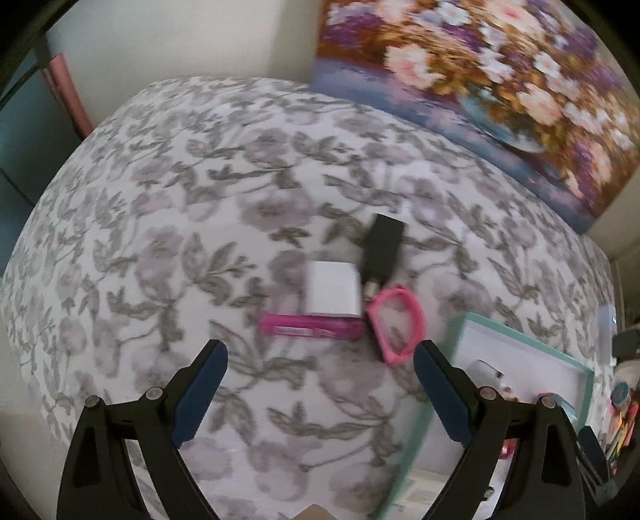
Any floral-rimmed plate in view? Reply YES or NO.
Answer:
NO
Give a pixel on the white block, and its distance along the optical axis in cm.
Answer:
(334, 289), 18.7cm
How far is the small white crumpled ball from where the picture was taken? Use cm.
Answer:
not in frame
